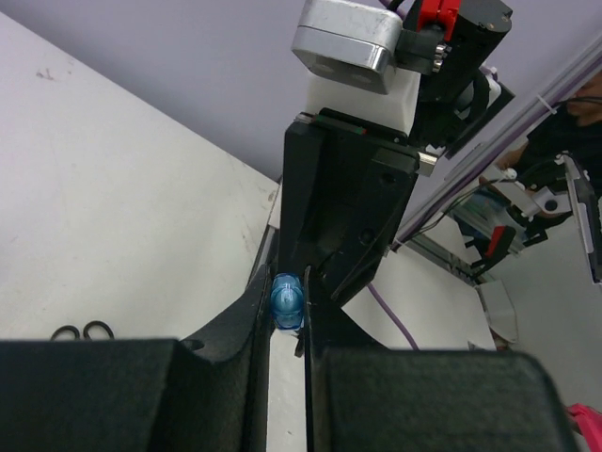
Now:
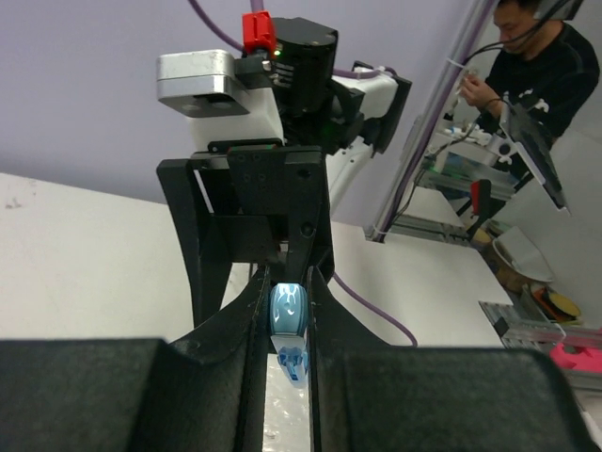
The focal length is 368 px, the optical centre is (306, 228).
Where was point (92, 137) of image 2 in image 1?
[149, 37]
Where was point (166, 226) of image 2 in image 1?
[195, 157]
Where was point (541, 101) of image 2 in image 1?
[585, 170]
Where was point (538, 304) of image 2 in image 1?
hidden
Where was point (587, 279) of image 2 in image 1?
[547, 352]
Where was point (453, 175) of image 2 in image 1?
[472, 212]
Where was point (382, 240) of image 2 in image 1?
[395, 250]
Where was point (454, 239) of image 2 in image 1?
[459, 273]
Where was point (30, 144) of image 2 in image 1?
[81, 19]
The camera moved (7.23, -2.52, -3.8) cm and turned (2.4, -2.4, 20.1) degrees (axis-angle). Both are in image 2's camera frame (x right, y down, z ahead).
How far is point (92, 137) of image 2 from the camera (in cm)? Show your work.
In image 1: (149, 37)
Lens distortion: small
With the camera's turn undone = (149, 37) rotated by (-2.4, 2.4, -20.1) degrees = (118, 119)
Shift in x = 118 - 92 = 26 px
Pixels from centre = 118 - 306 = -188 px
Depth = (focal length × move right - pixels from centre × move ahead) / shift = (368 × 7.23 - (-188) × (-3.8)) / 26 = (2660.64 - 714.4) / 26 = 1946.24 / 26 = 74.9 cm
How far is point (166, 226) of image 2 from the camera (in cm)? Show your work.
In image 1: (195, 157)
Lens distortion: small
With the camera's turn undone = (195, 157) rotated by (-2.4, 2.4, -20.1) degrees = (197, 212)
Shift in x = 197 - 166 = 31 px
Pixels from centre = 197 - 306 = -109 px
Depth = (focal length × move right - pixels from centre × move ahead) / shift = (368 × 7.23 - (-109) × (-3.8)) / 31 = (2660.64 - 414.2) / 31 = 2246.44 / 31 = 72.5 cm
